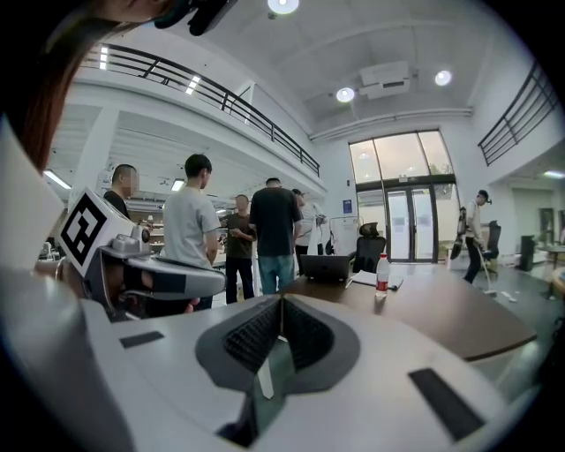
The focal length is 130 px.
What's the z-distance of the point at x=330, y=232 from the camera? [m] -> ~3.920 meters.
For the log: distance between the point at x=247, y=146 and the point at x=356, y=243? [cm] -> ~369.0 centimeters.
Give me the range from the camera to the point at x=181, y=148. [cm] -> ~171.6 centimeters.
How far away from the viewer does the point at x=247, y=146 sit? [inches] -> ~73.6 inches.
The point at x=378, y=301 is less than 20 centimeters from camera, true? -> No.
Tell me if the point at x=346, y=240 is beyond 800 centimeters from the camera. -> No.
